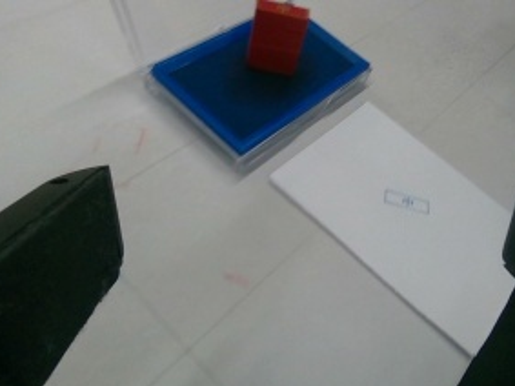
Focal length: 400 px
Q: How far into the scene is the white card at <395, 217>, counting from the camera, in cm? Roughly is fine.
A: 24 cm
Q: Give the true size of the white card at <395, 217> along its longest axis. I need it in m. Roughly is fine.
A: 0.15 m
